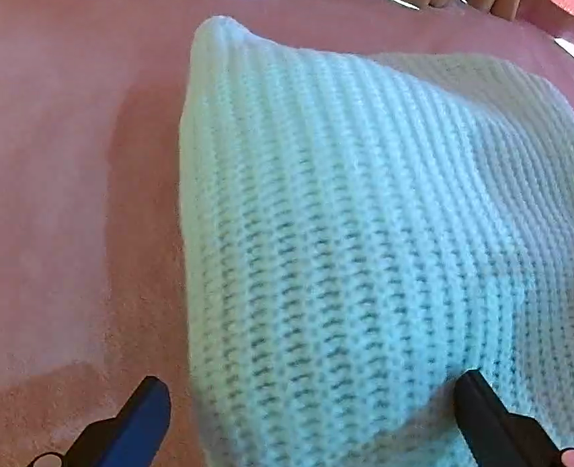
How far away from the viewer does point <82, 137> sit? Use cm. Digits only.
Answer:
21.1
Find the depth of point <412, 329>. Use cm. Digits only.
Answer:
12.6
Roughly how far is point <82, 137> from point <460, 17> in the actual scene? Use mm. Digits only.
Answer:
447
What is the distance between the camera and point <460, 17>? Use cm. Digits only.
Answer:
43.1
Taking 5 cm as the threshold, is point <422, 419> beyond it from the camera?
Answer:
Yes.
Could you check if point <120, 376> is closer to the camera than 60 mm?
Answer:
No.
